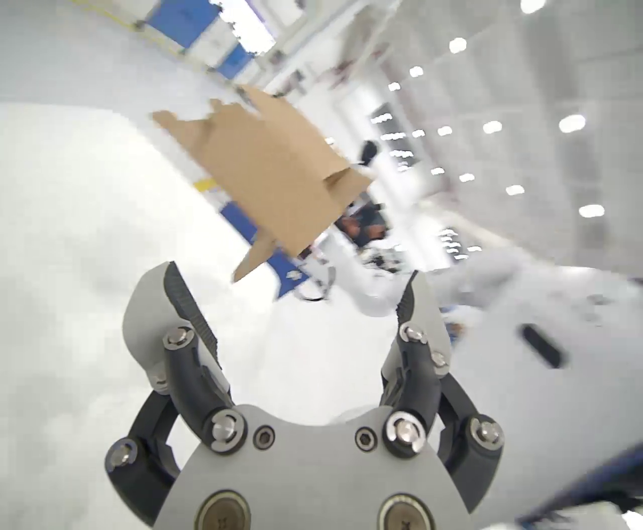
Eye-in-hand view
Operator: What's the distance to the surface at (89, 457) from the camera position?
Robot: The depth of the surface at (89, 457) is 0.206m.
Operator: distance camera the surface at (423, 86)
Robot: Looking through the camera, the surface at (423, 86) is about 5.430m away.
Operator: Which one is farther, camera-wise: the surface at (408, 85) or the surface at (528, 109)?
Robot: Of the surface at (408, 85) and the surface at (528, 109), the one sitting further away is the surface at (408, 85).
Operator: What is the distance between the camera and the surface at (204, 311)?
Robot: From the lens, the surface at (204, 311) is about 0.436m away.
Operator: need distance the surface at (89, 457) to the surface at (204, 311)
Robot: distance from the surface at (89, 457) to the surface at (204, 311) is roughly 0.253m
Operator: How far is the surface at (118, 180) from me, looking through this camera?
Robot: The z-distance from the camera to the surface at (118, 180) is 0.431m.
